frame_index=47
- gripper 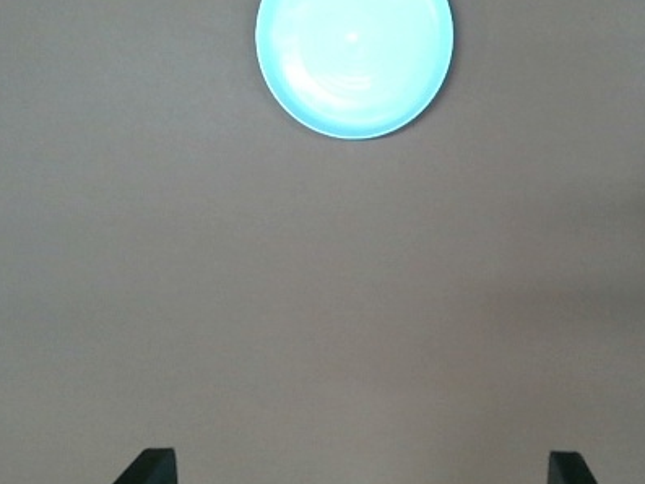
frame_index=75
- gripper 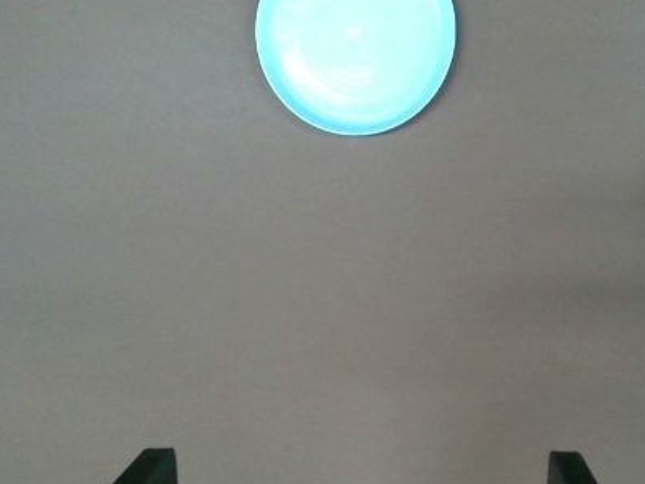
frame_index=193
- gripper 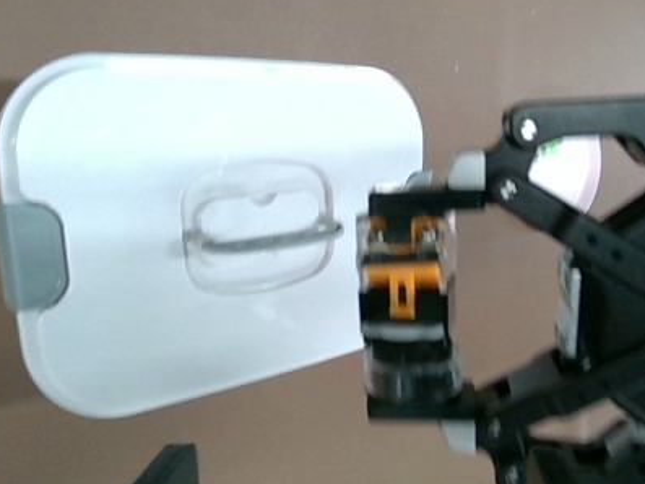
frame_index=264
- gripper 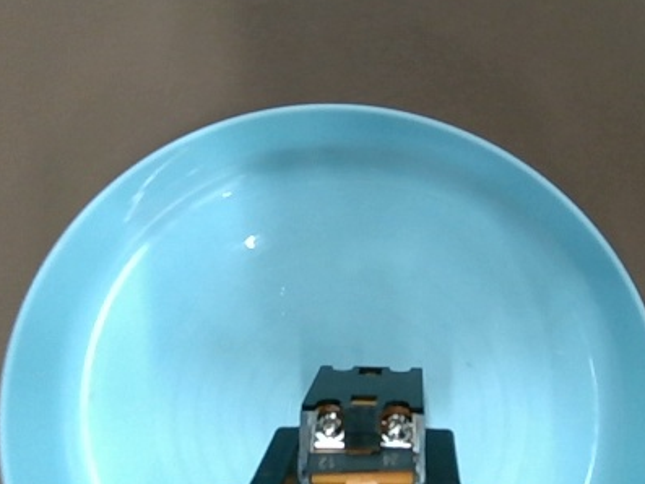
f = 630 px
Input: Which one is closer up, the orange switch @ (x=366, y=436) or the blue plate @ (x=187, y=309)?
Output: the orange switch
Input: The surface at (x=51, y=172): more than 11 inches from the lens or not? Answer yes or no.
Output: no
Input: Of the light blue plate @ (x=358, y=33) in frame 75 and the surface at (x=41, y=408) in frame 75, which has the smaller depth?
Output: the light blue plate @ (x=358, y=33) in frame 75
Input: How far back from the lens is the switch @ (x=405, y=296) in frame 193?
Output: 7.4 inches
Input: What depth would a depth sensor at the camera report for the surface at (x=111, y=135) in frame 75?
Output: 26.1 inches
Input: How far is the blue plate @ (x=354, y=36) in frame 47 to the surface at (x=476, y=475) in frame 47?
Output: 18.5 inches
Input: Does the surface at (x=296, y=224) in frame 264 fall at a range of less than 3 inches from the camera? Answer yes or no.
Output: no
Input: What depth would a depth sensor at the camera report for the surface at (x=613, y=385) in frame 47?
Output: 24.2 inches
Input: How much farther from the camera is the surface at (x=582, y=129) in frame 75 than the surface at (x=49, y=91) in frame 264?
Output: 14.7 inches
